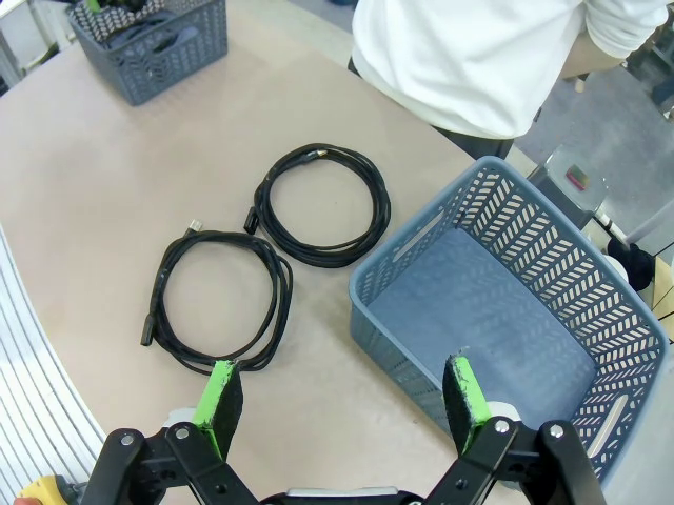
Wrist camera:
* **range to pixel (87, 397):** 34.8 centimetres
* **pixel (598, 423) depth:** 31.2 centimetres
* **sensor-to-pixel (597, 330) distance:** 37.5 centimetres
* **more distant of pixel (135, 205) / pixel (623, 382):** pixel (135, 205)
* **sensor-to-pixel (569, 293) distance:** 38.6 centimetres
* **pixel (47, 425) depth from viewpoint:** 43.3 centimetres
